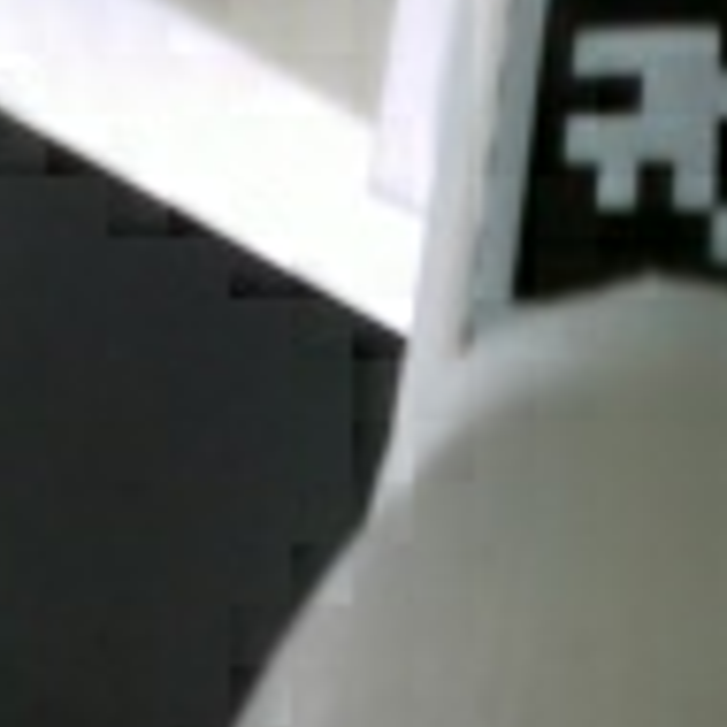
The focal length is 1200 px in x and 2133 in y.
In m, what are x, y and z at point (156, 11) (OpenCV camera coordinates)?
(-0.027, -0.026, 0.168)

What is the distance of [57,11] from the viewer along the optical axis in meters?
0.171

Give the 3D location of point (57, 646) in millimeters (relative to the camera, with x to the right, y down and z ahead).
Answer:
(-67, 36, 281)

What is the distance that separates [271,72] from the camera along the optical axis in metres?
0.169

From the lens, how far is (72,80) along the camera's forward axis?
0.175 m

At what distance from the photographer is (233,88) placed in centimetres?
17.1

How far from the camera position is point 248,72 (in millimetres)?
169

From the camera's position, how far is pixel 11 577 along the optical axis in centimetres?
27.3

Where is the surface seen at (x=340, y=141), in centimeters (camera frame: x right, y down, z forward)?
(-0.3, -1.7, 17.1)

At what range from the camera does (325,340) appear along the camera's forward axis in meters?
0.228

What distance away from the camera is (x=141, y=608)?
270 mm

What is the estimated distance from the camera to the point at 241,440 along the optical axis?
0.243 m

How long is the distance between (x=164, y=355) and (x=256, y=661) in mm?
53

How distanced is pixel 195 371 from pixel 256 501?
22 millimetres
